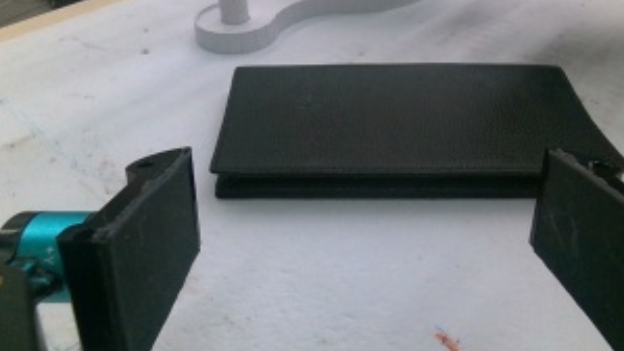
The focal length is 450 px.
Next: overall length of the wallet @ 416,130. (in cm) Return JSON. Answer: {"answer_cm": 18.7}
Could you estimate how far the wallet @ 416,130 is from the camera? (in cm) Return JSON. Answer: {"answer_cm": 22.3}
